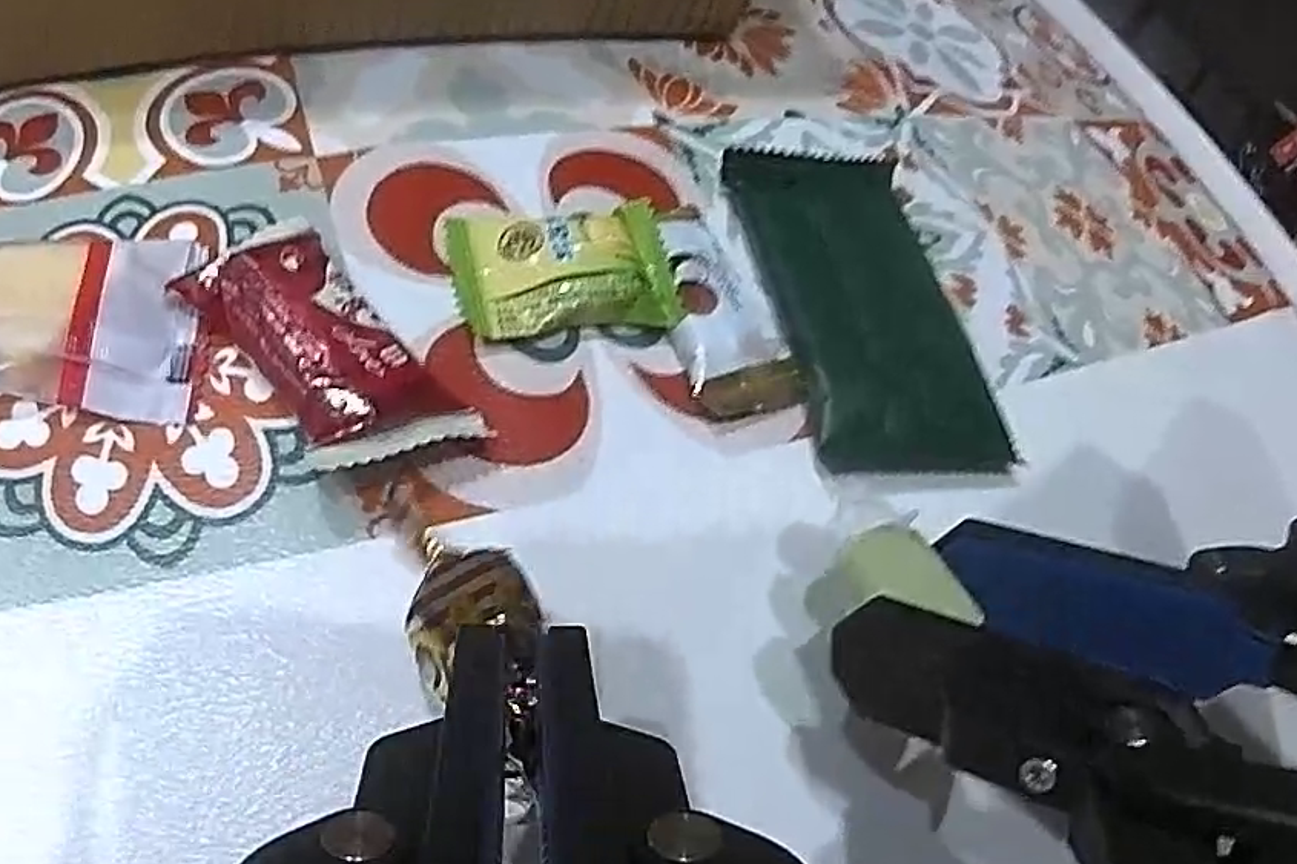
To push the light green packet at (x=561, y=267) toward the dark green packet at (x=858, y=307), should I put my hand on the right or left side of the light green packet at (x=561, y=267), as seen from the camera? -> left
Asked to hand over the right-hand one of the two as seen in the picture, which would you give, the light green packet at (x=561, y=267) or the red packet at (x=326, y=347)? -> the light green packet
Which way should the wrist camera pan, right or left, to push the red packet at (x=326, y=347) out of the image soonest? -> right
